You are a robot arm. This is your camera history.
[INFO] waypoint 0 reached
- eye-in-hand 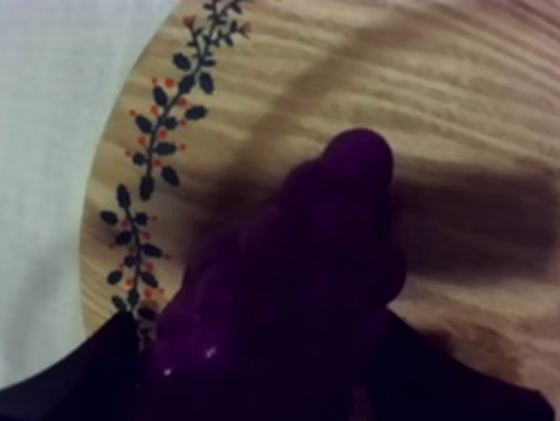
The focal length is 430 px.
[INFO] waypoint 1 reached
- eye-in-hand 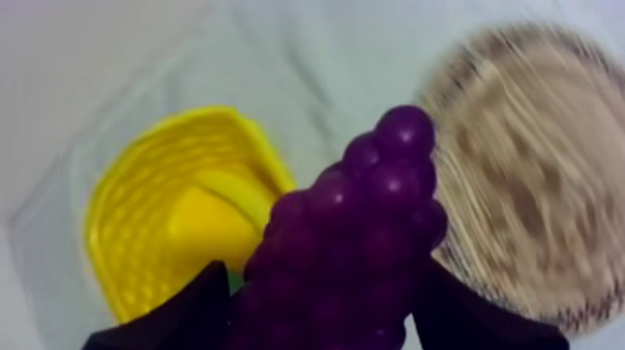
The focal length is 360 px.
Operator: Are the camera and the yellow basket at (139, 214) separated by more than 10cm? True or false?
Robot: true
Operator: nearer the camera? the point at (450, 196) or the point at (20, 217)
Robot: the point at (450, 196)
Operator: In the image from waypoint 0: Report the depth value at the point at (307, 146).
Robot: 14.9cm
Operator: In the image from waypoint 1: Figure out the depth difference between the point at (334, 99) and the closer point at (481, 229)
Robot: 5.2cm
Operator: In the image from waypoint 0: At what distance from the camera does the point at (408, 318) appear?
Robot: 15.0cm
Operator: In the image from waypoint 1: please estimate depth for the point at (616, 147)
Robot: 28.6cm
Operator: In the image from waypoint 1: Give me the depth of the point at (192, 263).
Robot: 33.9cm
